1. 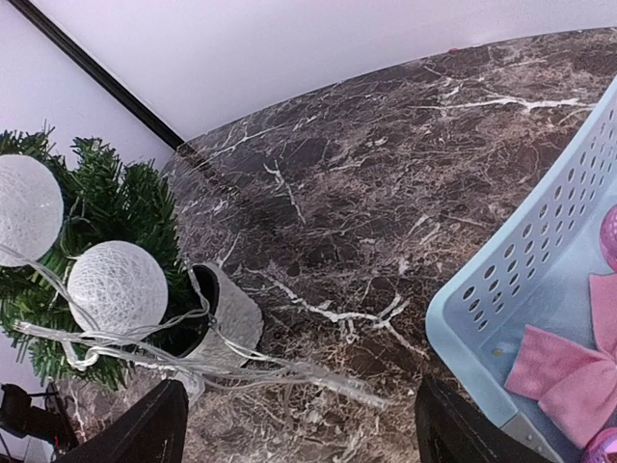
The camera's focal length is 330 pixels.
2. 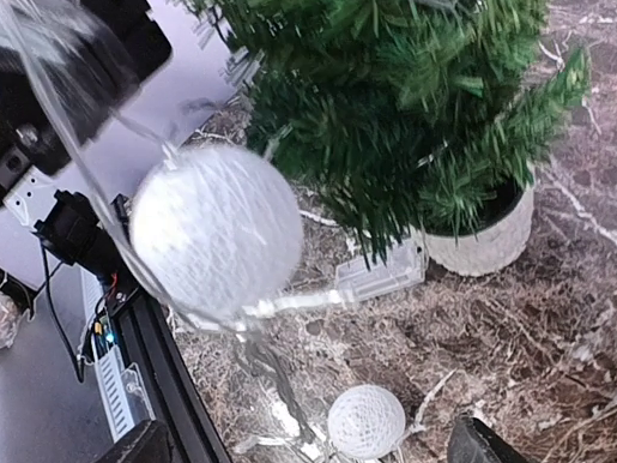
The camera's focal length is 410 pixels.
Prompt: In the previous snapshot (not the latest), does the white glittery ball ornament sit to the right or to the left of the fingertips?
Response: left

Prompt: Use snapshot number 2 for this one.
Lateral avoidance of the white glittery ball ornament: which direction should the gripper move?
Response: right

